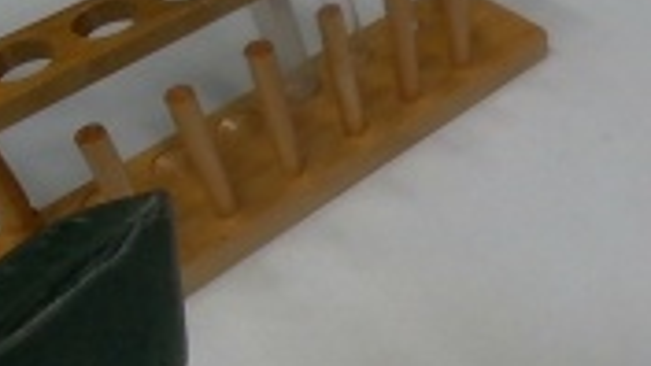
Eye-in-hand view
Camera-to-pixel 649,205 range? Answer in inches. A rough figure will do. Use a full sentence. -> Measured from the camera, pixel 649,205 is 11 in away.
Based on this photo, what's the distance between pixel 183,49 and pixel 504,312? Answer in inches. A rough figure will do. Use a full sentence. -> The segment joining pixel 183,49 and pixel 504,312 has a length of 9 in.
the depth at pixel 567,345? Answer in inches. A rough figure will do. Use a full sentence. -> The estimated depth of pixel 567,345 from the camera is 10 in.
how far is pixel 649,205 from pixel 501,349 in real life
Answer in inches. A rough figure will do. Use a full sentence. -> The direct distance between pixel 501,349 and pixel 649,205 works out to 3 in.
how far away is pixel 501,297 from the camera in this shot
Answer in inches. A rough figure will do. Use a full sentence. -> The distance between the camera and pixel 501,297 comes out to 11 in.
Next, the distance between pixel 501,297 and pixel 567,216. Answer in inches. A rough figure will do. Tell me briefly. -> Straight-line distance, pixel 501,297 to pixel 567,216: 2 in.
